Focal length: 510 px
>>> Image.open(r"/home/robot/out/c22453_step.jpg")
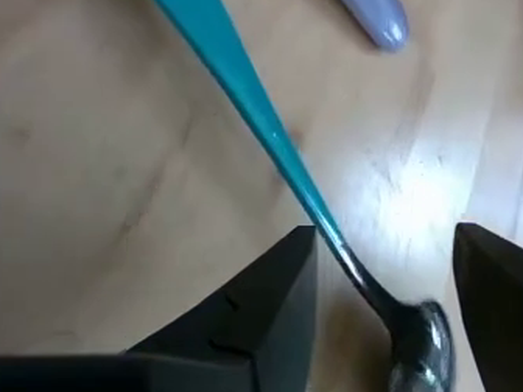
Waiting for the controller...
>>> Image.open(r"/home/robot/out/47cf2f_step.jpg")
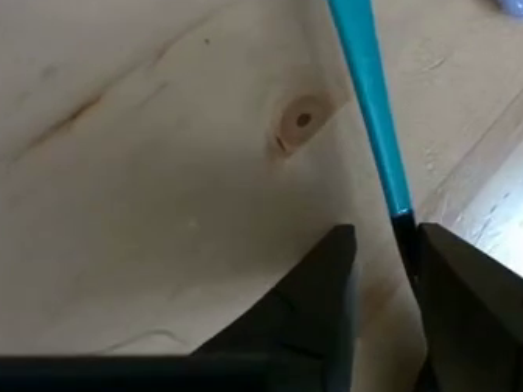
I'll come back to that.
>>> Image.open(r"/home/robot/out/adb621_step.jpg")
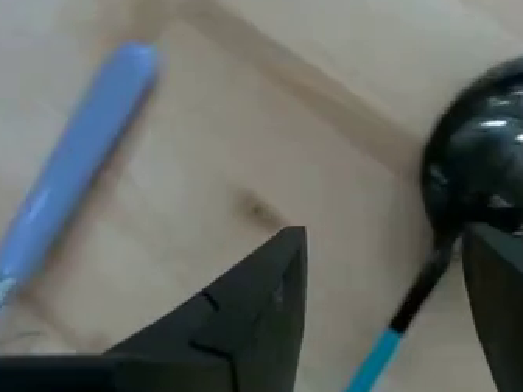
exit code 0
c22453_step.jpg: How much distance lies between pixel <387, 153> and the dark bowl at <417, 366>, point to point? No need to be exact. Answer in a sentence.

It comes to 0.06 m.

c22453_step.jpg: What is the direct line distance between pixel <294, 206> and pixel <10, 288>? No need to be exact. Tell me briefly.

0.07 m or so.

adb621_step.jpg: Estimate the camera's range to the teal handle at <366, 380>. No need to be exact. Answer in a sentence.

That's 0.15 m.

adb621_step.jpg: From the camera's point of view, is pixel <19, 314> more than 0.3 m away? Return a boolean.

false

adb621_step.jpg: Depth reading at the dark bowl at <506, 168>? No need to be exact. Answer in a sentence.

It's roughly 0.13 m from the lens.

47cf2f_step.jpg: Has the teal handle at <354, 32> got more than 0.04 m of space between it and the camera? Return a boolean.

true

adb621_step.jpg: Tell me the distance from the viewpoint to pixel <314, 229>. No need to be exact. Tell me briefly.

Somewhere near 0.16 m.

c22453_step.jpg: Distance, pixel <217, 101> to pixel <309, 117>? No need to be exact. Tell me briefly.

Best guess: 0.03 m.

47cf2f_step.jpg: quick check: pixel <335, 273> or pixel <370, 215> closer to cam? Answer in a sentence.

I'd say pixel <335, 273>.

